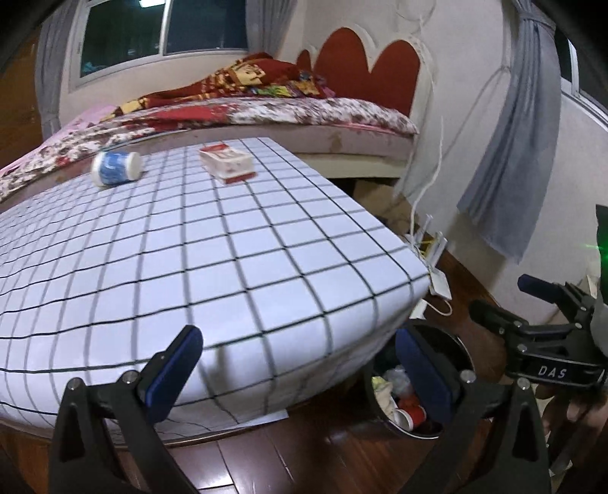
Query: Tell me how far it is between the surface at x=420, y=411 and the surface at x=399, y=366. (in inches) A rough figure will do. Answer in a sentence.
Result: distance from the surface at x=420, y=411 to the surface at x=399, y=366 is roughly 5 in
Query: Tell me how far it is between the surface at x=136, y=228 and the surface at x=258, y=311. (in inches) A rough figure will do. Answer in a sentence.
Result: distance from the surface at x=136, y=228 to the surface at x=258, y=311 is roughly 7 in
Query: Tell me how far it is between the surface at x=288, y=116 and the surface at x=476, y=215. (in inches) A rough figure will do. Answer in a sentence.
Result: distance from the surface at x=288, y=116 to the surface at x=476, y=215 is roughly 27 in
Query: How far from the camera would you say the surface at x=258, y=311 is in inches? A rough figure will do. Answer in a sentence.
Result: The depth of the surface at x=258, y=311 is 6 in.
